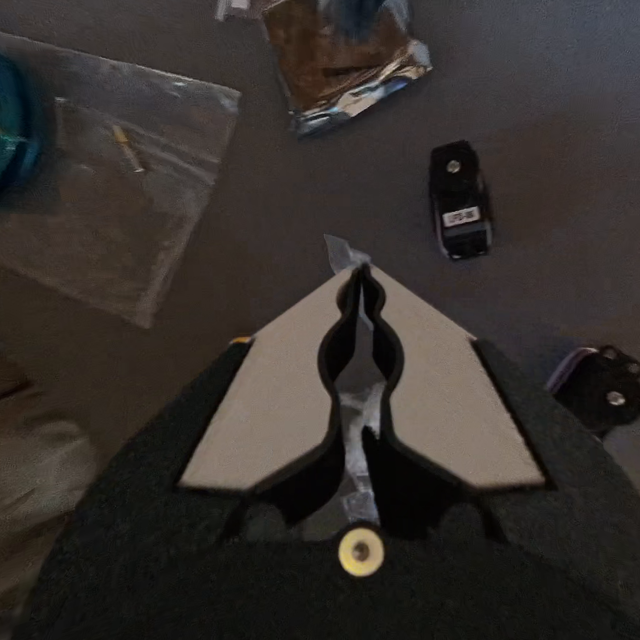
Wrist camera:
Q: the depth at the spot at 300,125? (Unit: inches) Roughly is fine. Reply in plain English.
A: The photo places the spot at 300,125 at a depth of 9 inches.
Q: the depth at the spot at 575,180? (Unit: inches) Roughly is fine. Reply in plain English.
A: The photo places the spot at 575,180 at a depth of 7 inches.
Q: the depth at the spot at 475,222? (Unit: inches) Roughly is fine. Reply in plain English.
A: The photo places the spot at 475,222 at a depth of 6 inches.
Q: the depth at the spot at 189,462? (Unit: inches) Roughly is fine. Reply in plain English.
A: The photo places the spot at 189,462 at a depth of 3 inches.
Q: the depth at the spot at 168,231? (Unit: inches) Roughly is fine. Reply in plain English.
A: The photo places the spot at 168,231 at a depth of 11 inches.
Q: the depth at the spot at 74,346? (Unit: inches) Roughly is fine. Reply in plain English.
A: The photo places the spot at 74,346 at a depth of 12 inches.
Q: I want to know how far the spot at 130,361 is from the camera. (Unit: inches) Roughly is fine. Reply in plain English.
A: The camera's distance to the spot at 130,361 comes out to 11 inches.
